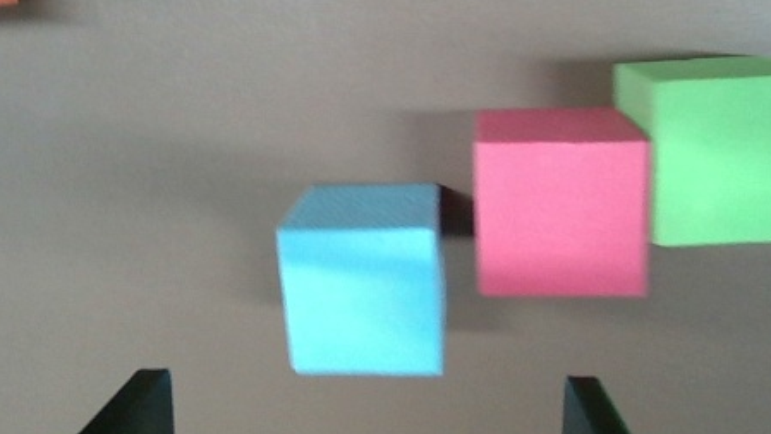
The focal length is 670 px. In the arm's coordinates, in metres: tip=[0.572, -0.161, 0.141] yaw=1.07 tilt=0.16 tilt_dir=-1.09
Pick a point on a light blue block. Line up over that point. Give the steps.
Light blue block: pixel (361, 263)
Where the gripper would land: (404, 271)
Error right in the image ≈ -0.016 m
Error up in the image ≈ 0.004 m
Image right, in the arm's axes = (cos(yaw), sin(yaw)) = (cos(1.07), sin(1.07)) = (0.480, 0.877)
Image up, in the arm's axes = (-sin(yaw), cos(yaw)) = (-0.877, 0.480)
Move = error right × image right + error up × image up = -0.016 × (0.480, 0.877) + 0.004 × (-0.877, 0.480) = (-0.011, -0.012) m
Target = tip + move = (0.572, -0.161) + (-0.011, -0.012) = (0.561, -0.173) m
Distance to move = √((-0.011)² + (-0.012)²) = 0.016 m
Already lined up (within 0.02 m)? 0.016 < 0.02, so yes
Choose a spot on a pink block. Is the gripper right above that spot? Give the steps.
Pink block: pixel (560, 172)
Where the gripper would land: (404, 271)
Error right in the image ≈ 0.057 m
Error up in the image ≈ 0.039 m
Image right, in the arm's axes = (cos(yaw), sin(yaw)) = (cos(1.07), sin(1.07)) = (0.480, 0.877)
Image up, in the arm's axes = (-sin(yaw), cos(yaw)) = (-0.877, 0.480)
Move = error right × image right + error up × image up = 0.057 × (0.480, 0.877) + 0.039 × (-0.877, 0.480) = (-0.007, 0.069) m
Target = tip + move = (0.572, -0.161) + (-0.007, 0.069) = (0.565, -0.092) m
Distance to move = √((-0.007)² + 0.069²) = 0.069 m
Lined up (within 0.02 m)? 0.069 ≥ 0.02, so no
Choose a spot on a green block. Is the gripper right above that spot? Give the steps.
Green block: pixel (739, 126)
Where the gripper would land: (404, 271)
Error right in the image ≈ 0.117 m
Error up in the image ≈ 0.055 m
Image right, in the arm's axes = (cos(yaw), sin(yaw)) = (cos(1.07), sin(1.07)) = (0.480, 0.877)
Image up, in the arm's axes = (-sin(yaw), cos(yaw)) = (-0.877, 0.480)
Move = error right × image right + error up × image up = 0.117 × (0.480, 0.877) + 0.055 × (-0.877, 0.480) = (0.008, 0.129) m
Target = tip + move = (0.572, -0.161) + (0.008, 0.129) = (0.580, -0.032) m
Distance to move = √(0.008² + 0.129²) = 0.129 m
Lined up (within 0.02 m)? 0.129 ≥ 0.02, so no
